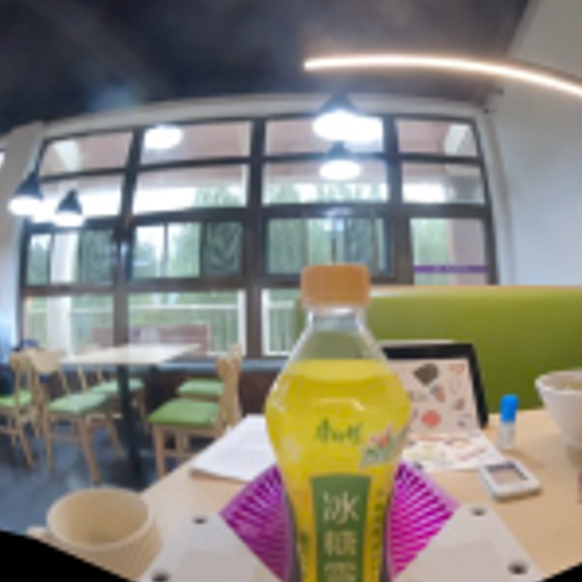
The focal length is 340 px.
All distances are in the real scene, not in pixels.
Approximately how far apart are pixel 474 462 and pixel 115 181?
3824mm

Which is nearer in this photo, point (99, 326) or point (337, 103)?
point (337, 103)

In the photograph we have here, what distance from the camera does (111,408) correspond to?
203.3 cm

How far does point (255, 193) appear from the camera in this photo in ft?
10.656

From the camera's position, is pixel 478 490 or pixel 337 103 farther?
pixel 337 103

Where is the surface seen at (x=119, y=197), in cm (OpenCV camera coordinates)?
(-183.4, -101.6, 317.3)

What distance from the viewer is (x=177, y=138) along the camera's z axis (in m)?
3.260

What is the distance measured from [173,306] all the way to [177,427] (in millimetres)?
1743

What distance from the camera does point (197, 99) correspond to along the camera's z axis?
3096mm

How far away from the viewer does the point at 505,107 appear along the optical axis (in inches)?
90.51

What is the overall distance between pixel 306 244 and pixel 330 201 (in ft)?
1.564

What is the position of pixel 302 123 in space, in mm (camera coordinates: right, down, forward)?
(70, -1763, 3267)

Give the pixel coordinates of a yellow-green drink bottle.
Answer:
(337, 439)

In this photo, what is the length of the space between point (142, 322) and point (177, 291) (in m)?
0.481

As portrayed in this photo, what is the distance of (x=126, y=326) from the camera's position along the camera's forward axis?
3112mm

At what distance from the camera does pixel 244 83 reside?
291.3cm

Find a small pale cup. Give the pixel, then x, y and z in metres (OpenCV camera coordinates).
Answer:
(99, 525), at (-0.159, 0.171, 0.182)

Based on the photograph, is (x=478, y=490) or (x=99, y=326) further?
(x=99, y=326)

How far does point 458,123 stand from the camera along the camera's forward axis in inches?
121.05
